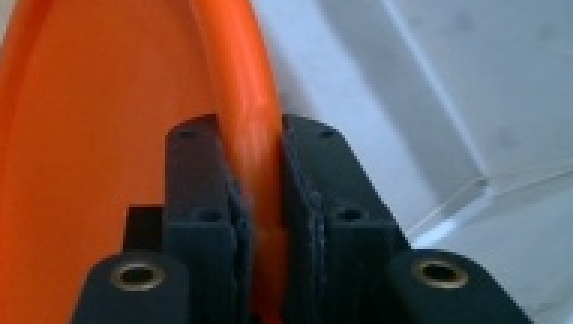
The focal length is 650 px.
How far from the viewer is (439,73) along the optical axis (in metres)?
0.524

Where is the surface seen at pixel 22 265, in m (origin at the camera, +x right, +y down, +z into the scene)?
(-0.094, 0.037, 0.224)

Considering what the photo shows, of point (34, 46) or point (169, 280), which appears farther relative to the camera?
point (34, 46)

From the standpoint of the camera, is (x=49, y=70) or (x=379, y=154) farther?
(x=379, y=154)

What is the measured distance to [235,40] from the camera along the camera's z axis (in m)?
0.111

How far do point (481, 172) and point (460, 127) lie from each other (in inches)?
1.48

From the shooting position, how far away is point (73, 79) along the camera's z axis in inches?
8.03

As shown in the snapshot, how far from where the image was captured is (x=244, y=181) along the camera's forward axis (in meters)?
0.099

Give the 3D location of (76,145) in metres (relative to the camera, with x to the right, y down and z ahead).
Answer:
(-0.068, -0.005, 0.204)

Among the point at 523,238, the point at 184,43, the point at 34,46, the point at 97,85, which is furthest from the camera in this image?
the point at 523,238

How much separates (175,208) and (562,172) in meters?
0.442

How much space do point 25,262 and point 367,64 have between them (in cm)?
33.8

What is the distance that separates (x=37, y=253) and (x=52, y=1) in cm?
8.7

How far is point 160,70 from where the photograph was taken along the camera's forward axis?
0.175 meters

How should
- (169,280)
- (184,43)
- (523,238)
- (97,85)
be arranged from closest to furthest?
(169,280) < (184,43) < (97,85) < (523,238)

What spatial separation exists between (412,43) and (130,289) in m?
0.485

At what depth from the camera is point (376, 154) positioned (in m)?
0.485

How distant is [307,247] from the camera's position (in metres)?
0.081

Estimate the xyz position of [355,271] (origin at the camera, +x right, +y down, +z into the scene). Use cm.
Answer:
(0.8, 1.3, 7.9)

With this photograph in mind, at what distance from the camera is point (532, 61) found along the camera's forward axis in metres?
0.469

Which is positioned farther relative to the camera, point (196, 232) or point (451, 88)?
point (451, 88)

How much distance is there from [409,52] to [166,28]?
380 mm

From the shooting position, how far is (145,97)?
0.181m
